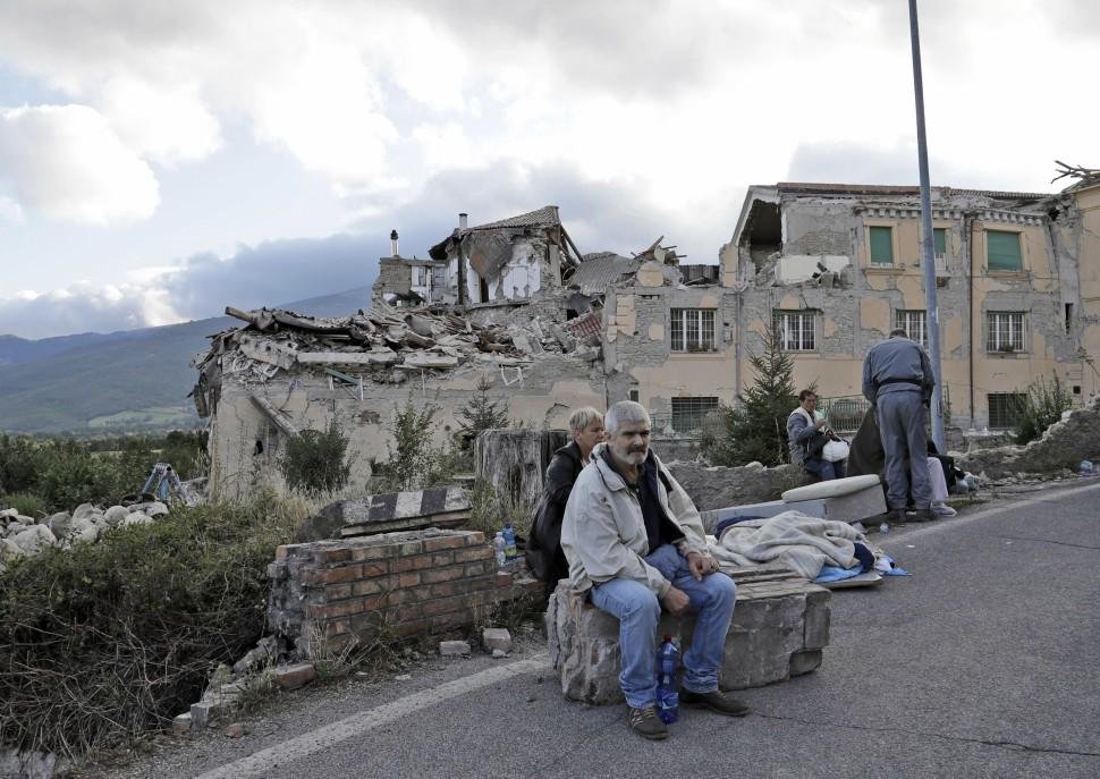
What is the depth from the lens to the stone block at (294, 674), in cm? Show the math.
Edges: (273, 681), (316, 672)
True size parallel to the image plane ≈ 25.6 cm
Size in the image = √((316 − 273)² + (681 − 672)²) = 44 px
Focal length ≈ 830 px
Distance = focal length × true size ÷ size in the image = 830 × 25.6 ÷ 44 = 482.9 cm
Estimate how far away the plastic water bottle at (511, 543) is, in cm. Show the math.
Edges: (507, 522), (513, 558)
True size parallel to the image plane ≈ 29.8 cm
Size in the image = √((513 − 507)² + (558 − 522)²) = 36 px
Distance = focal length × true size ÷ size in the image = 830 × 29.8 ÷ 36 = 687.1 cm
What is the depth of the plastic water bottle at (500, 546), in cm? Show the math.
Edges: (499, 531), (500, 567)
True size parallel to the image plane ≈ 29.4 cm
Size in the image = √((500 − 499)² + (567 − 531)²) = 36 px
Distance = focal length × true size ÷ size in the image = 830 × 29.4 ÷ 36 = 677.8 cm
